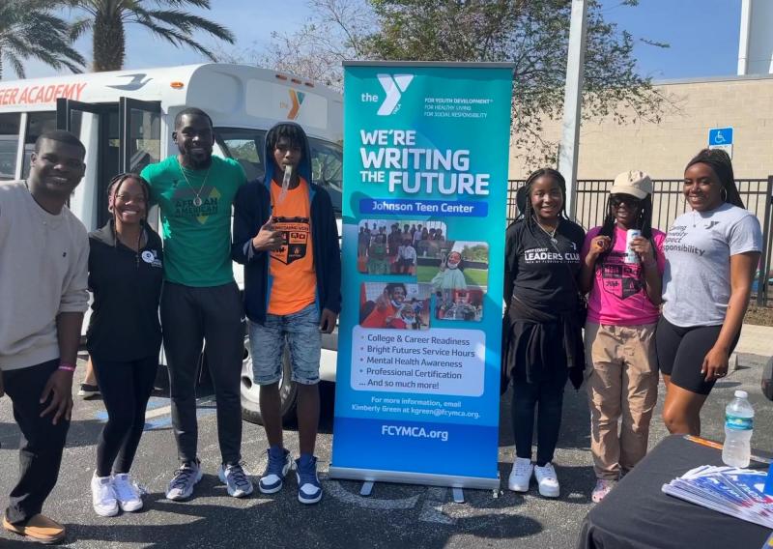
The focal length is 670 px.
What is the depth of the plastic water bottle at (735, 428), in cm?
236.5
